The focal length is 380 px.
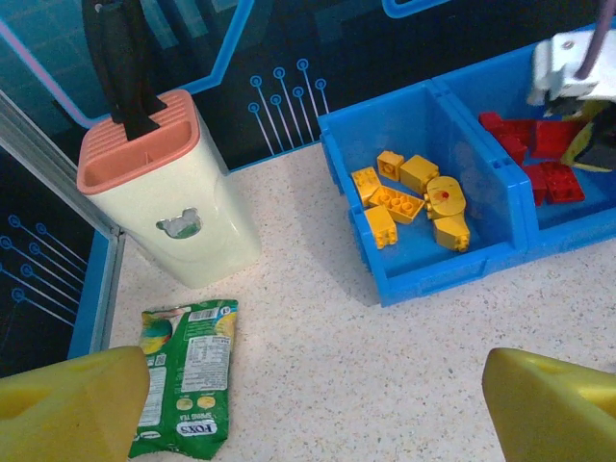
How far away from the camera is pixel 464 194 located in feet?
1.455

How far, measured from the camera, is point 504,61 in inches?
18.00

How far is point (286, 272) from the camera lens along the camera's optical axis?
0.485 meters

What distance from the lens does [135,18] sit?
1.077 feet

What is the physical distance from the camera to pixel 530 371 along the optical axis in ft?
0.247

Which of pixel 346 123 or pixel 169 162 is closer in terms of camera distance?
pixel 169 162

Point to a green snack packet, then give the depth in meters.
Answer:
(188, 375), 0.401 meters

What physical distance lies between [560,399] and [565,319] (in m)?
0.371

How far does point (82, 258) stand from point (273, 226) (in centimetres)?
32.3

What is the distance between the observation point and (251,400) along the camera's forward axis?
1.298ft

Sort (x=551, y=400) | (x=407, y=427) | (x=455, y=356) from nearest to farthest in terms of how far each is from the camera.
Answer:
(x=551, y=400) → (x=407, y=427) → (x=455, y=356)

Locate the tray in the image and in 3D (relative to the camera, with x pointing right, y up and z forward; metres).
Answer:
(453, 269), at (0.144, -0.039, 0.369)

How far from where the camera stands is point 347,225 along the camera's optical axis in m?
0.508

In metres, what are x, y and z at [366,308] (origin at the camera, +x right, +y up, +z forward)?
(0.066, -0.089, 0.427)

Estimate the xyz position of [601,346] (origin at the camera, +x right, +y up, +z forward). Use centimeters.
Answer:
(27.2, -10.8, 34.4)

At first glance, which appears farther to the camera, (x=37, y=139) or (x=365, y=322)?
(x=37, y=139)

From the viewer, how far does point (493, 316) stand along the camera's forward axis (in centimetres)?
38.6

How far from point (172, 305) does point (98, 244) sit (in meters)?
0.228

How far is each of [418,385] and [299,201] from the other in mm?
299
